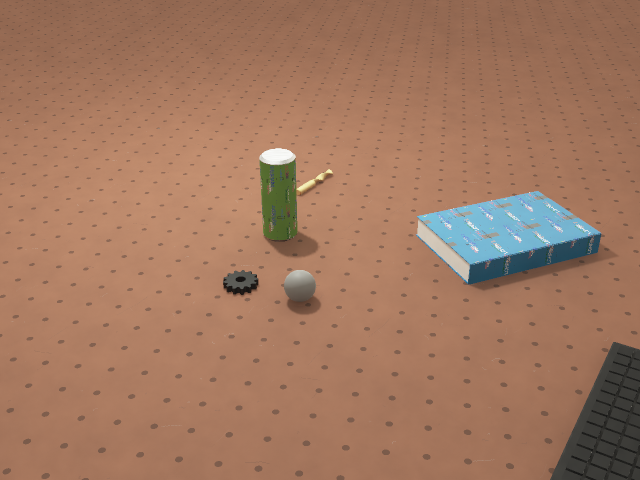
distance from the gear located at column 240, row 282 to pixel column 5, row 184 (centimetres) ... 55.9
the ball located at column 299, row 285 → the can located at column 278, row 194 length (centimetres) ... 17.9
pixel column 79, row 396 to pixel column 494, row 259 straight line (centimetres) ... 56.6
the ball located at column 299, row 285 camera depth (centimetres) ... 99.0
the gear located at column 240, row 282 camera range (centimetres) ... 104.1
